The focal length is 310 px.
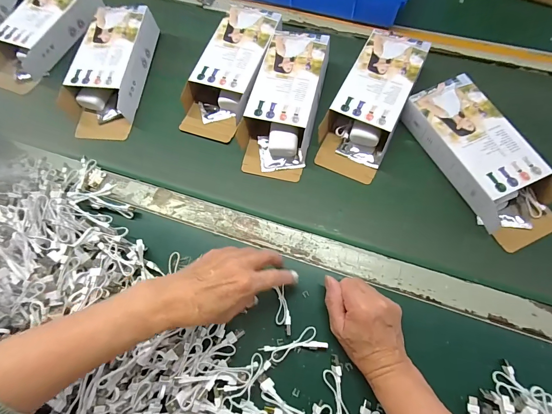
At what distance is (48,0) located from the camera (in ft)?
1.889

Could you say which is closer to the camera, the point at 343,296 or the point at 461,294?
the point at 343,296

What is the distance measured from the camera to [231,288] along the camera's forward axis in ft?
1.018

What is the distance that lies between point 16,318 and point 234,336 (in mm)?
239

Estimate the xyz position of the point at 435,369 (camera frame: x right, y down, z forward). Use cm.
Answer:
(18.6, 19.0, 35.8)

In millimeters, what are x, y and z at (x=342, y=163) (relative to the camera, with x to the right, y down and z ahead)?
(105, -68, 484)

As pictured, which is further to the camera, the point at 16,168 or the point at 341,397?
the point at 16,168

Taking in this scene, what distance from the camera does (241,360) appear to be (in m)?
0.369

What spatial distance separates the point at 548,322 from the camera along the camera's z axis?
37.4 cm

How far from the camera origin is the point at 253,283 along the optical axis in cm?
32.5

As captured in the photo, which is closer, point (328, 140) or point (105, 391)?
point (105, 391)

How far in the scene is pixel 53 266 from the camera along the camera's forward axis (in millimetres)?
360

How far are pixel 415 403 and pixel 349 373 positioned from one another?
0.089 metres

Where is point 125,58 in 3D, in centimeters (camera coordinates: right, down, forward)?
(-25.3, -25.0, 51.8)

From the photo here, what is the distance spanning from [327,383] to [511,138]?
1.321ft

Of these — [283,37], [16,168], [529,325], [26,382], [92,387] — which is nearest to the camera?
[26,382]

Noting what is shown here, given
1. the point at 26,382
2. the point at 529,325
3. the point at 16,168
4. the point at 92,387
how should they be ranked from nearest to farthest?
the point at 26,382, the point at 92,387, the point at 529,325, the point at 16,168

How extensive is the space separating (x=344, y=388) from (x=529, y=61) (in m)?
0.621

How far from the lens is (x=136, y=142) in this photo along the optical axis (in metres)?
0.525

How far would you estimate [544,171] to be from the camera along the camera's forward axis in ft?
1.313

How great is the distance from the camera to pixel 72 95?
517 millimetres

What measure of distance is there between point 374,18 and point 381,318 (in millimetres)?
527

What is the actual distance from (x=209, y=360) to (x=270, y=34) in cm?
50.9
